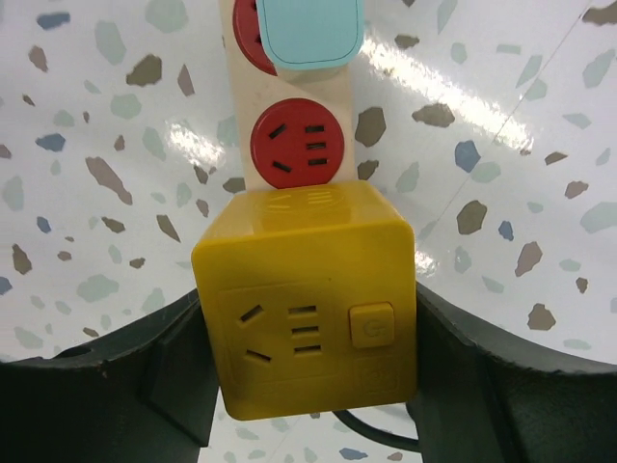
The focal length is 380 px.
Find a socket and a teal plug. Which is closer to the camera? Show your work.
Socket: pixel (296, 137), depth ≈ 14.9 cm
Teal plug: pixel (307, 34), depth ≈ 12.3 cm
Comparison: 12.3 < 14.9
Closer: teal plug
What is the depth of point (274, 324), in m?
0.10
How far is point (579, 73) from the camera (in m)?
0.17
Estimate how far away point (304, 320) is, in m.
0.10
